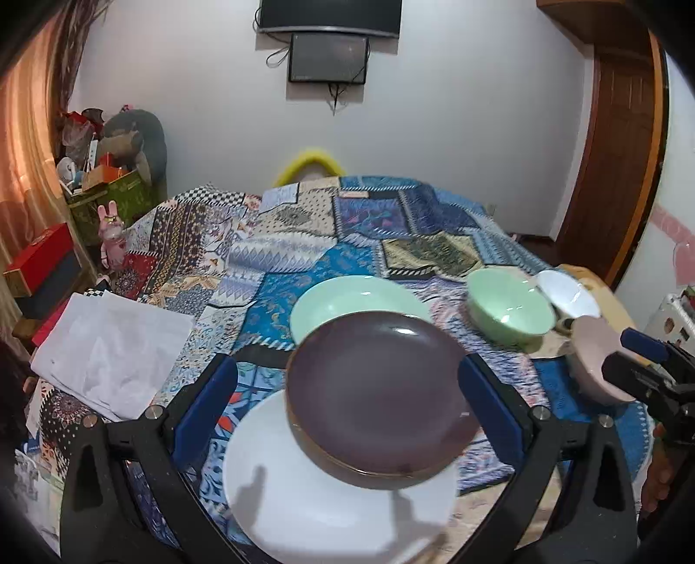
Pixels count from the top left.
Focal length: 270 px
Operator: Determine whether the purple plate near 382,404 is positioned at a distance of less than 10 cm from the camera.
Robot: No
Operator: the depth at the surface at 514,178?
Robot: 153.2 cm
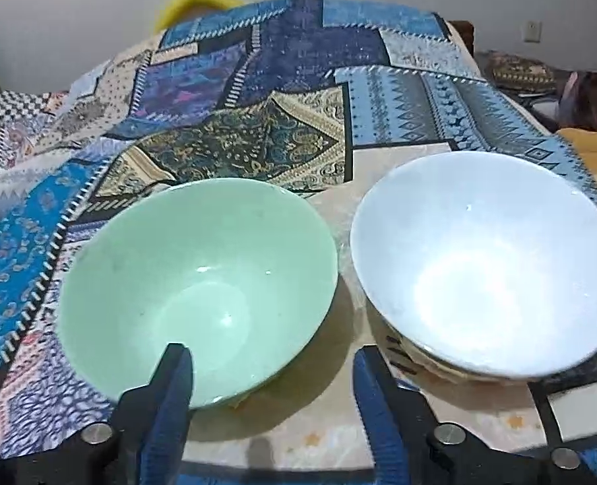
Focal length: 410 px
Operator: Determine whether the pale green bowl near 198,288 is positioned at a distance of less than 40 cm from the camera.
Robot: Yes
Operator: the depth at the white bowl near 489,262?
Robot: 21.8 cm
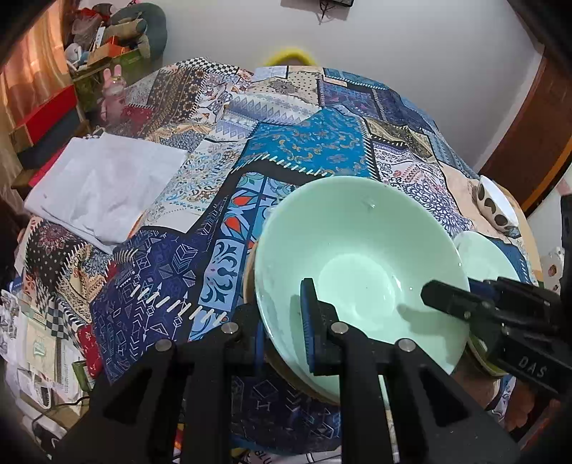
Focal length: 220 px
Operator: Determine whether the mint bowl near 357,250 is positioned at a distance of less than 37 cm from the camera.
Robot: Yes
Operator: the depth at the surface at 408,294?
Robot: 13.9 cm
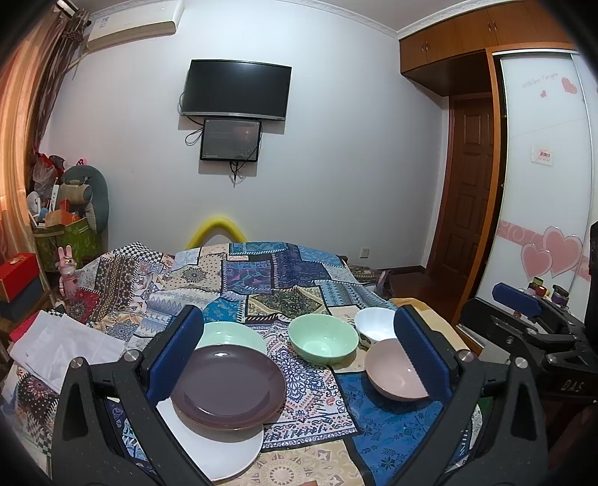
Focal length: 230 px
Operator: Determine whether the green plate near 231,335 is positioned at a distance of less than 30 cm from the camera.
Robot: No
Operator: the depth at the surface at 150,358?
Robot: 6.2 cm
